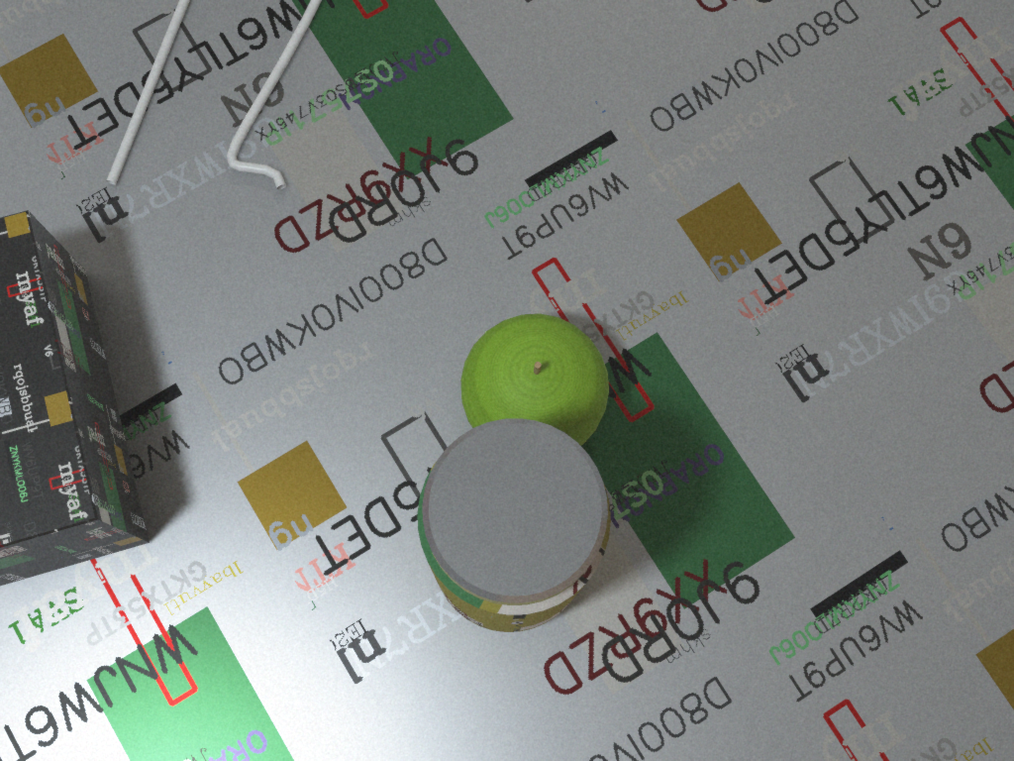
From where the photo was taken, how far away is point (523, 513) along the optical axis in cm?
40.7

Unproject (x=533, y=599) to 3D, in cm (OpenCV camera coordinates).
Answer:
(0.8, 6.7, 40.3)

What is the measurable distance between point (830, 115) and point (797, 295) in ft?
0.284

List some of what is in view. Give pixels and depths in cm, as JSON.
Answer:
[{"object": "jar", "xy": [513, 523], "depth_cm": 40.7}]

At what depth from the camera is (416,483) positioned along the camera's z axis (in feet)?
1.809

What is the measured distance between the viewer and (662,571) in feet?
1.785

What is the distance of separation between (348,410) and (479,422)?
0.227 ft

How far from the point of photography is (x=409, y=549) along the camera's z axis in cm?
54.5

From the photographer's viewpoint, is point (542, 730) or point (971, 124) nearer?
point (542, 730)

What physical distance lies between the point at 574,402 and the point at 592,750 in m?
0.140

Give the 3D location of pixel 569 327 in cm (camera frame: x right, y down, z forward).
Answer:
(2.5, -2.1, 52.1)

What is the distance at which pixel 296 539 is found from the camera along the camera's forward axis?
54.5 centimetres

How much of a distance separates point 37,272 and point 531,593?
9.03 inches

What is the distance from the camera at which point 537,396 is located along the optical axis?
0.505m

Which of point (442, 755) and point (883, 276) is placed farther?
point (883, 276)

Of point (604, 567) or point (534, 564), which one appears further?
point (604, 567)

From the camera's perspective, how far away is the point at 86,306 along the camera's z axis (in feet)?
1.812

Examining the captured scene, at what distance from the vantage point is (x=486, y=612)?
1.413ft
